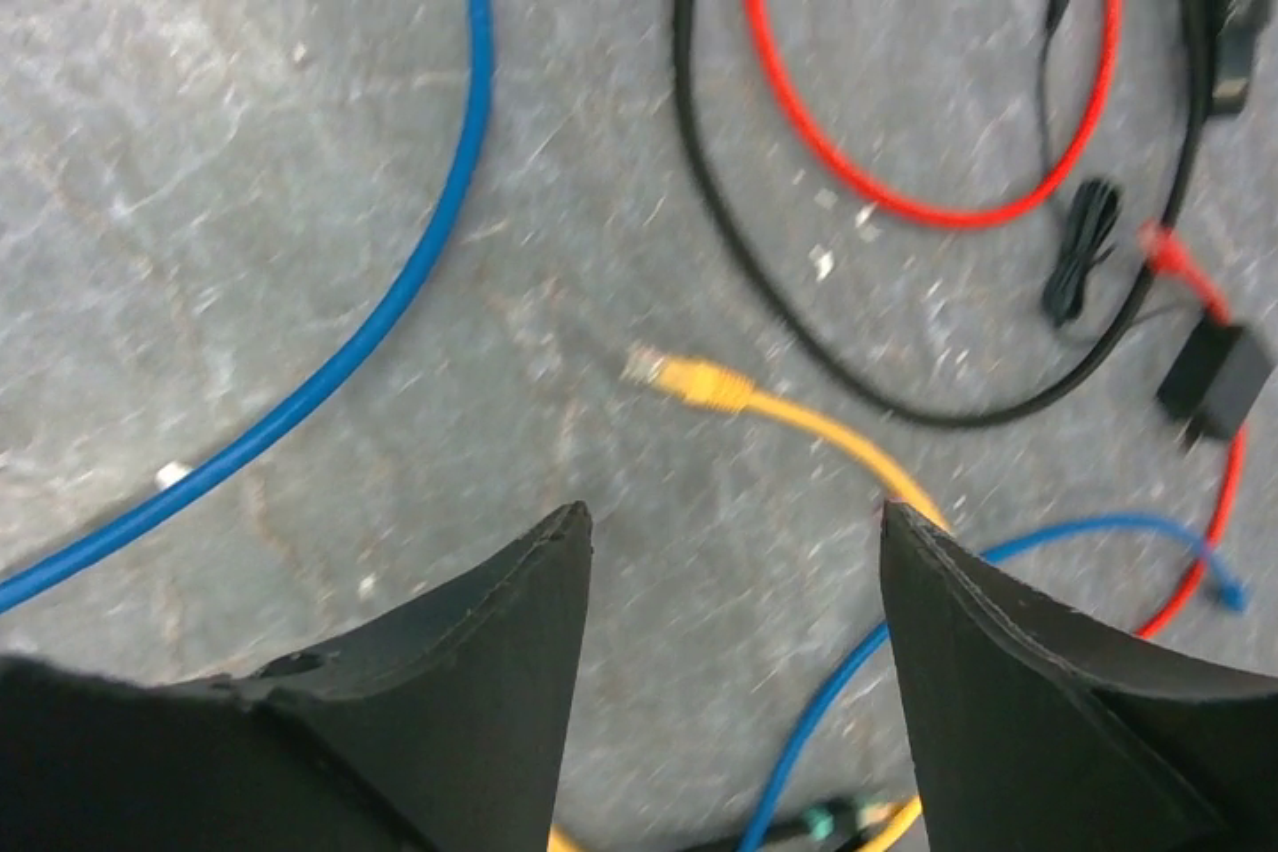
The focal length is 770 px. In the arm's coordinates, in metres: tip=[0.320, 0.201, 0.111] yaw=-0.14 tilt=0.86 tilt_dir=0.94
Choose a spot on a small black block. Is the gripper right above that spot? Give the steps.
Small black block: at (1216, 377)
Spot straight below the gripper: (578, 439)
Offset right in the picture ≈ 0.292 m
Offset up in the picture ≈ 0.009 m
Picture right, in the arm's axes = (cos(yaw), sin(yaw)) = (cos(-0.14), sin(-0.14)) = (0.990, -0.140)
Picture up, in the arm's axes = (-sin(yaw), cos(yaw)) = (0.140, 0.990)
Move = offset right × picture right + offset up × picture up = 0.292 × (0.990, -0.140) + 0.009 × (0.140, 0.990) = (0.290, -0.032) m
Goal = tip + move = (0.320, 0.201) + (0.290, -0.032) = (0.610, 0.169) m
Length of the move = √(0.290² + (-0.032)²) = 0.292 m
Lined up (within 0.02 m)? 0.292 ≥ 0.02, so no
